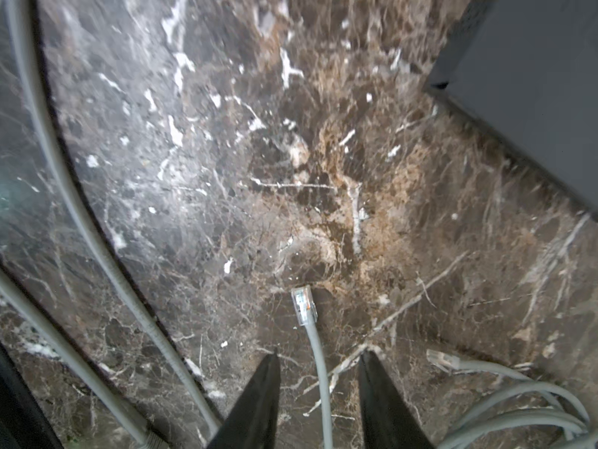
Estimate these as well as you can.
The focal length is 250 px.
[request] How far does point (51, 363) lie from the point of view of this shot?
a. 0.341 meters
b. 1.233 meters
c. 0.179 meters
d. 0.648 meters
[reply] c. 0.179 meters
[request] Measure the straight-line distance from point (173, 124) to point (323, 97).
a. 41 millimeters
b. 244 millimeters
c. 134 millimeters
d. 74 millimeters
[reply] d. 74 millimeters
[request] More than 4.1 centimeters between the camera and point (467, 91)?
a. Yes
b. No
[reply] a. Yes
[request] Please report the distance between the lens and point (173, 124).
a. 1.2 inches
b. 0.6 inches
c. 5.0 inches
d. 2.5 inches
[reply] c. 5.0 inches
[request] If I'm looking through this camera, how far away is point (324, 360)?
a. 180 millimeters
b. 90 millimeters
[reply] a. 180 millimeters
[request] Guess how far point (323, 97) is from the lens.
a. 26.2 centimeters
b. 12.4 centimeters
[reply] b. 12.4 centimeters
